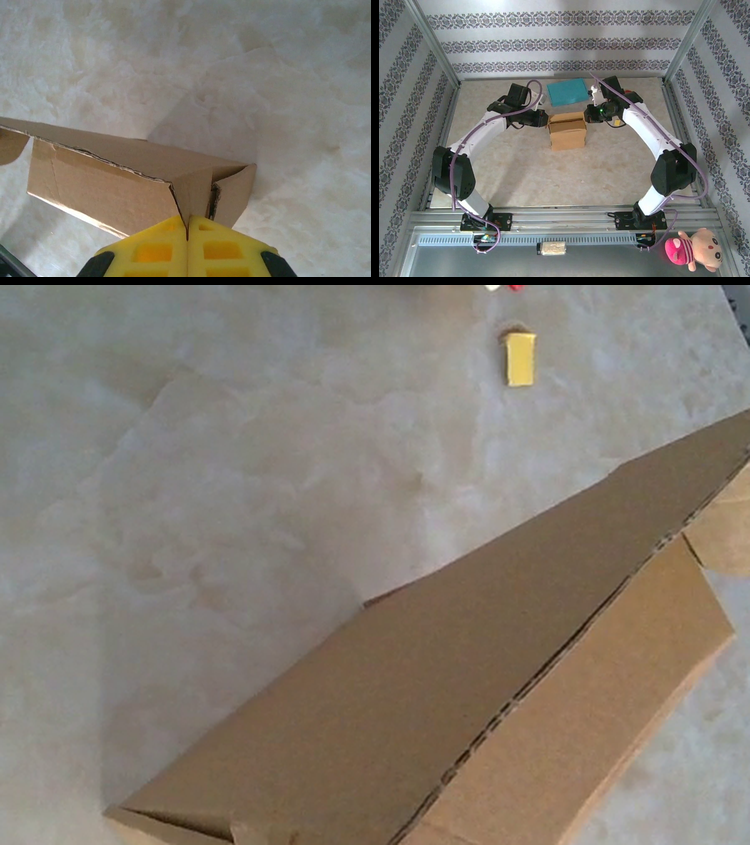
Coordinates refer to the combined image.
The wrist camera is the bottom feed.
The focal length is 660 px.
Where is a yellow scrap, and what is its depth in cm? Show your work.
Position in the image: (520, 357)
Edges: (520, 333), (520, 386)
Span in pixels = 386 - 333 = 53 px
Physical span ≈ 3.0 cm
Distance from the camera = focal length × physical span / span in pixels = 660 × 3.0 / 53 = 37.4 cm
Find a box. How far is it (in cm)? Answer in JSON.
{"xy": [448, 700], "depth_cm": 9.9}
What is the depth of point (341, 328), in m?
0.34
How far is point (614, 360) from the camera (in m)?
0.44
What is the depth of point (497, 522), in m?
0.37
